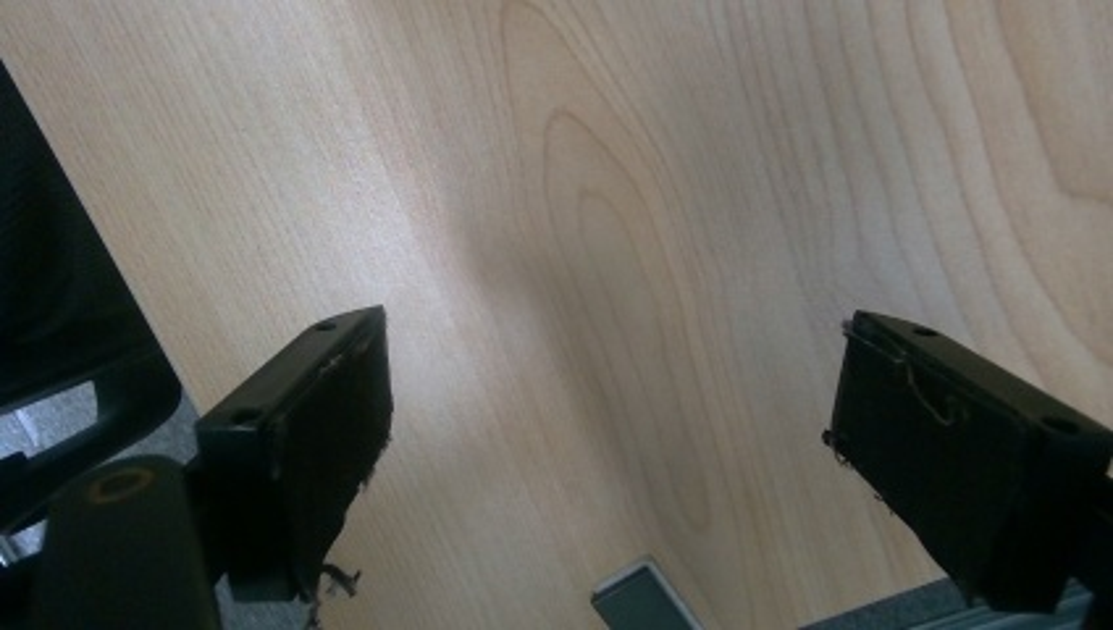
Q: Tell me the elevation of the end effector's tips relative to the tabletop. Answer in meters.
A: 0.046
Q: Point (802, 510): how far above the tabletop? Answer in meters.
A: 0.000
